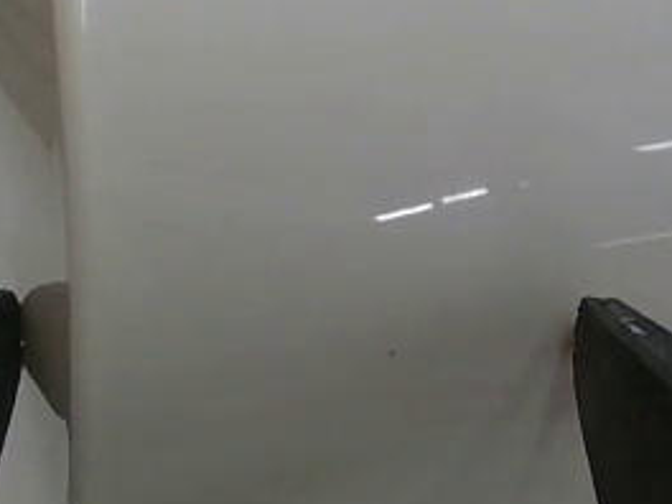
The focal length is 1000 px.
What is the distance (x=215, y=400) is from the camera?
127 mm

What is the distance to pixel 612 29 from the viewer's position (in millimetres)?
141

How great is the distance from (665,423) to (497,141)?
0.042 meters

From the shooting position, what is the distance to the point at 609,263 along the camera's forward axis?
0.140 m

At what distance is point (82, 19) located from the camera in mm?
117

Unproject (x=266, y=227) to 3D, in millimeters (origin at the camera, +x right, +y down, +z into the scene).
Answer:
(-9, -3, 123)

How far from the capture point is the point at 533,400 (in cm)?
14.2

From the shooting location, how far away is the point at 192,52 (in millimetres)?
122

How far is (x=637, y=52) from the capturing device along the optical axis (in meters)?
0.142

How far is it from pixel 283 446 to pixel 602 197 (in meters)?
0.055

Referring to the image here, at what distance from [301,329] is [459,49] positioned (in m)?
0.042

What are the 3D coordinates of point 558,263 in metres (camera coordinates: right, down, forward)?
(0.030, 0.001, 0.136)

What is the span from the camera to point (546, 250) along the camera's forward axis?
0.442 ft

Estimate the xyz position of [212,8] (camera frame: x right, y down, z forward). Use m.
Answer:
(-0.015, -0.030, 0.123)

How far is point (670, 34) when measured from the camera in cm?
14.5

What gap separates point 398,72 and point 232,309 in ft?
0.120

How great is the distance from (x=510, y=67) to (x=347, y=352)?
44 mm

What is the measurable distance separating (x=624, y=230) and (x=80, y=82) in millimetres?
76
